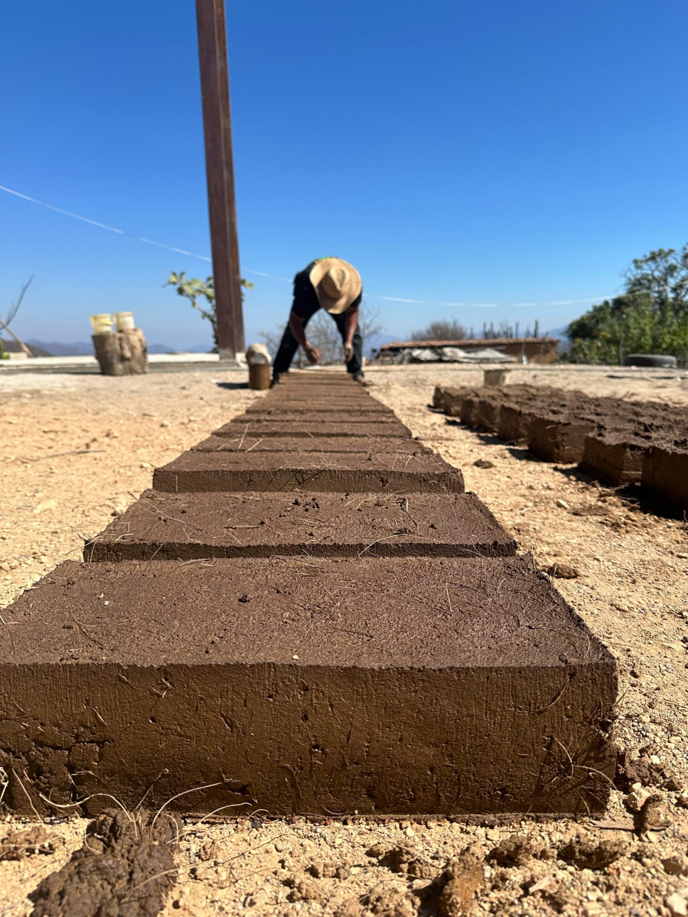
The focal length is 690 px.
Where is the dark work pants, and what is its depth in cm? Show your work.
Location: (293, 347)
Edge pixels: (275, 354), (362, 344)
Span in the image = sqrt((362 - 275)^2 + (354 - 344)^2) = 88 px
Real span ≈ 62.3 cm
Distance from the camera = focal length * real span / span in the image = 690 * 62.3 / 88 = 488.5 cm
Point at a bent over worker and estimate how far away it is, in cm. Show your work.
Location: (335, 301)
Edge pixels: (273, 383), (339, 258)
Span in the image = sqrt((339 - 273)^2 + (383 - 258)^2) = 141 px
Real span ≈ 89.9 cm
Distance from the camera = focal length * real span / span in the image = 690 * 89.9 / 141 = 439.9 cm
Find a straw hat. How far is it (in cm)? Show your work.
Location: (335, 284)
Edge pixels: (326, 258), (344, 310)
Span in the image = sqrt((344 - 326)^2 + (310 - 258)^2) = 55 px
Real span ≈ 34.8 cm
Distance from the camera = focal length * real span / span in the image = 690 * 34.8 / 55 = 436.6 cm
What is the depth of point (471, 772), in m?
1.36
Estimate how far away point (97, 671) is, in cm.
133.4
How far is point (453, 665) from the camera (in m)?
1.33
